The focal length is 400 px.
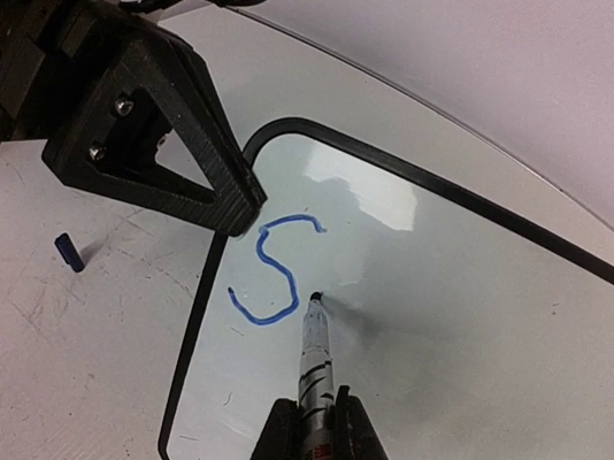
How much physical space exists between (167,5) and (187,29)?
523 mm

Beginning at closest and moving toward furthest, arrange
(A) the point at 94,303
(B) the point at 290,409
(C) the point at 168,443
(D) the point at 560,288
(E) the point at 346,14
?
(B) the point at 290,409
(D) the point at 560,288
(C) the point at 168,443
(A) the point at 94,303
(E) the point at 346,14

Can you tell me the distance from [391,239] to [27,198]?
0.370 metres

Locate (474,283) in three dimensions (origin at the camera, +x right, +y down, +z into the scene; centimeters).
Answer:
(5.7, 1.9, 12.7)

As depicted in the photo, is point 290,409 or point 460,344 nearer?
point 290,409

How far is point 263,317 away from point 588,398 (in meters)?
0.134

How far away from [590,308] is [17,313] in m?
0.368

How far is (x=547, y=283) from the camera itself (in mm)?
117

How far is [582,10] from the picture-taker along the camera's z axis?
335mm

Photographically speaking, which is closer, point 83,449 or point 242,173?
point 242,173

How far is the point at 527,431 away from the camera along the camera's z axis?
12.8 centimetres

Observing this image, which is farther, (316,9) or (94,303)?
(316,9)

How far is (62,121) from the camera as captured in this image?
129 mm

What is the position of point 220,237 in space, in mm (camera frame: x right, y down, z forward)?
(-34, 3, 154)

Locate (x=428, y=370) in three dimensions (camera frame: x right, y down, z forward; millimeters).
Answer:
(46, 54, 139)

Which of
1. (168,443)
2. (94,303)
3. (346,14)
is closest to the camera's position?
(168,443)

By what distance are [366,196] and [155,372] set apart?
21.1 cm

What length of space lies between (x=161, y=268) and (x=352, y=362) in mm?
212

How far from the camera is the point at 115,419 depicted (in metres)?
0.231

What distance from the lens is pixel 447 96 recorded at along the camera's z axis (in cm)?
53.5

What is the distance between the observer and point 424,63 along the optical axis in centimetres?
52.9

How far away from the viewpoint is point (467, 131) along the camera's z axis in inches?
19.45

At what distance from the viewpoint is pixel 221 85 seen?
484 millimetres
